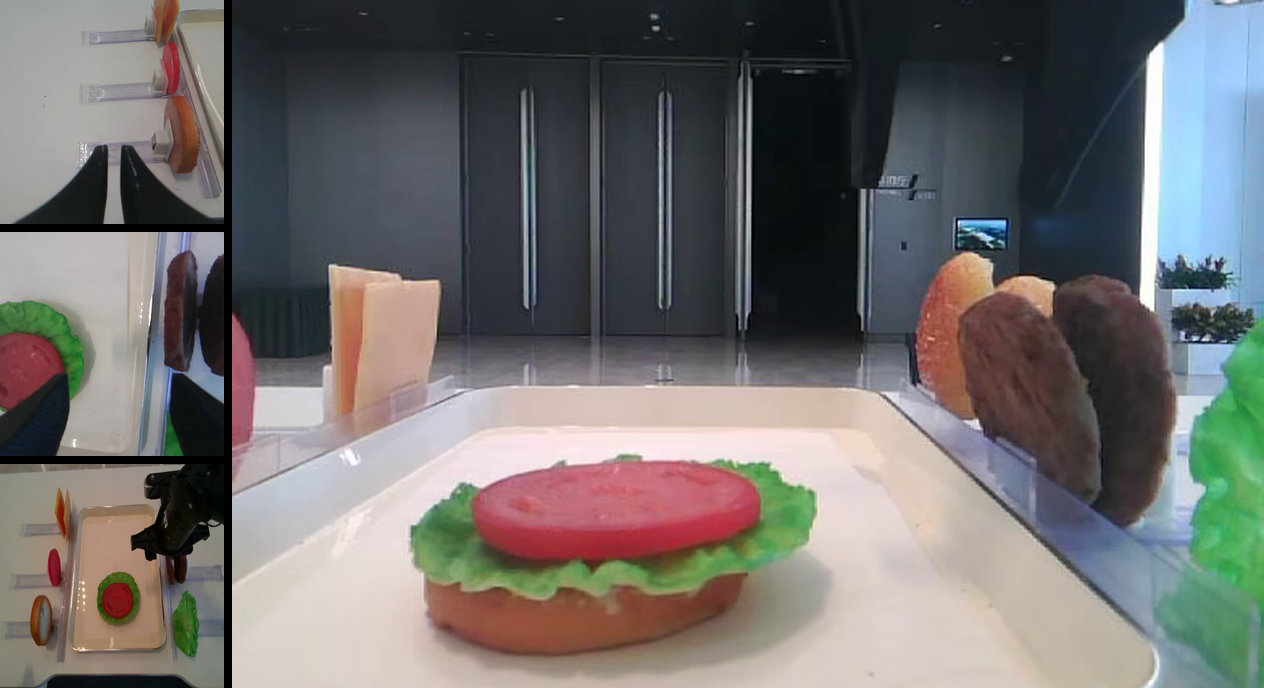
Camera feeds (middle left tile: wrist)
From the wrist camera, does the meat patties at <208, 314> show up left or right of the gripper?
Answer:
Right
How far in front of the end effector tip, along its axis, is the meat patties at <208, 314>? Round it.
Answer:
About 0.08m
